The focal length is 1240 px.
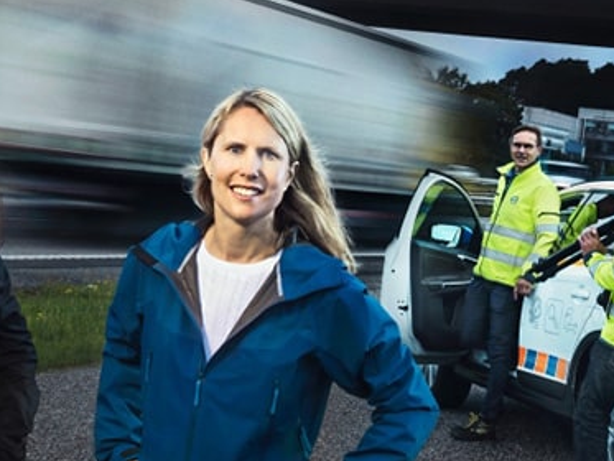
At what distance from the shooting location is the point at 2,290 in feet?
9.28

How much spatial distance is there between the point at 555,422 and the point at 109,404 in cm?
576

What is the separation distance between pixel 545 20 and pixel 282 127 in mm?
19554

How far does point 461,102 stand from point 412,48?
2.40 metres

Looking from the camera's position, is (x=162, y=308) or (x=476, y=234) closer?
(x=162, y=308)

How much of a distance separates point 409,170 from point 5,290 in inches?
667

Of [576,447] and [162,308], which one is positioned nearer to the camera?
[162,308]

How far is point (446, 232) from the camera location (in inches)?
283

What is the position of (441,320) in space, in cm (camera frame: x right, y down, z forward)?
(83, 55, 758)

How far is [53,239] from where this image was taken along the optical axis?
45.7 feet

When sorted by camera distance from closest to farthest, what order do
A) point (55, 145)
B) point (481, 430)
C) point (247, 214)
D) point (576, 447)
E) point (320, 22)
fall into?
1. point (247, 214)
2. point (576, 447)
3. point (481, 430)
4. point (55, 145)
5. point (320, 22)

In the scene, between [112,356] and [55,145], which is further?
[55,145]

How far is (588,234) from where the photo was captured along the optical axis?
19.8ft

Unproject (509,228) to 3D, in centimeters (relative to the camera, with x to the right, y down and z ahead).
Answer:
(116, -1, 706)

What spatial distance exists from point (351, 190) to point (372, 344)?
15690 millimetres

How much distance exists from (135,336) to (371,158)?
16.0 metres

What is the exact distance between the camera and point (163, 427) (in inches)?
93.9

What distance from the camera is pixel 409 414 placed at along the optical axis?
7.92 feet

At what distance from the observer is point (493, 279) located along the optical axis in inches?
279

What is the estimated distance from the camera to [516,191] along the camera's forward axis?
7.24 meters

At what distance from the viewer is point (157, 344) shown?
2413 mm

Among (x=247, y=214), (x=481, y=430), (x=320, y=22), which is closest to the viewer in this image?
(x=247, y=214)

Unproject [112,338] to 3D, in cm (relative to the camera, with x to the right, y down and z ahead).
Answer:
(-40, 22, 255)
